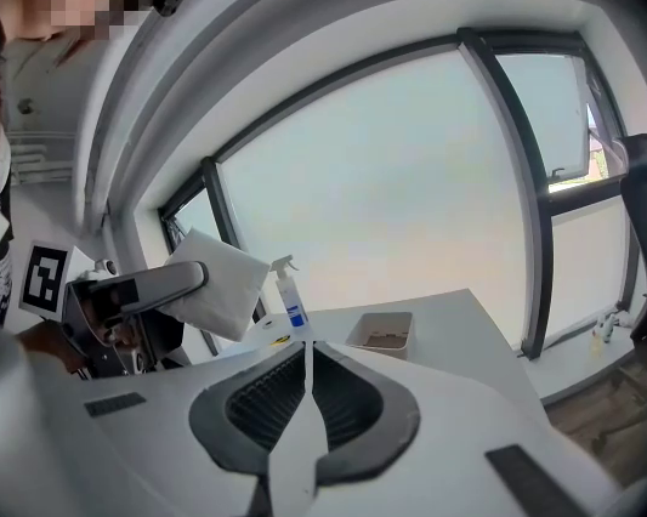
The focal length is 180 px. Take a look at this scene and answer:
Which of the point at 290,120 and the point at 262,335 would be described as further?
the point at 290,120

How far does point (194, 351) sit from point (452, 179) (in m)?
2.339

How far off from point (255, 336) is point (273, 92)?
1.102 metres

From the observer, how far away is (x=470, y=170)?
66.0cm

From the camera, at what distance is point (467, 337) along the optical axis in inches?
12.65

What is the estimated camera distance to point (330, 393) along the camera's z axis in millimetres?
86

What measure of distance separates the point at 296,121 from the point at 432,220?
86.1 centimetres

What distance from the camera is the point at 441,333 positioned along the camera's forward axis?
37.1 cm

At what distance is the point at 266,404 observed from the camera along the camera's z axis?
70 mm

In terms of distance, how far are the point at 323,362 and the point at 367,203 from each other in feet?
2.815

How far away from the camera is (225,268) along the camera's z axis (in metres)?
0.159

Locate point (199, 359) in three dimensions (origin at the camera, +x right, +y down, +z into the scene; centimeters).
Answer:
(-121.2, 101.8, 146.0)

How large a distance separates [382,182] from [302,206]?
0.432 meters

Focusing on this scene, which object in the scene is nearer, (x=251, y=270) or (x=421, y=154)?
(x=251, y=270)

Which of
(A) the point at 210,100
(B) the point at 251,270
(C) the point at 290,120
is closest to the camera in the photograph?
(B) the point at 251,270

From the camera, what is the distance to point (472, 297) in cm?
44.1

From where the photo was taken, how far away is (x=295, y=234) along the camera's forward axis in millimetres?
1032

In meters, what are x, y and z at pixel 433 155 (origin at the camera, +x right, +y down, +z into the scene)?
(0.501, -0.456, 0.701)

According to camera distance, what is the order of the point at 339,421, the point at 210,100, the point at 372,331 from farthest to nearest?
the point at 210,100 → the point at 372,331 → the point at 339,421

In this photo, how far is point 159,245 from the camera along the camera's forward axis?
137.0 centimetres

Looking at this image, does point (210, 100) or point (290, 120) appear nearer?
point (210, 100)

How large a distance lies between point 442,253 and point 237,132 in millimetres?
1306

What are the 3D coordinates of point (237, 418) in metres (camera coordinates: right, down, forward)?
(-0.032, 0.062, 0.053)
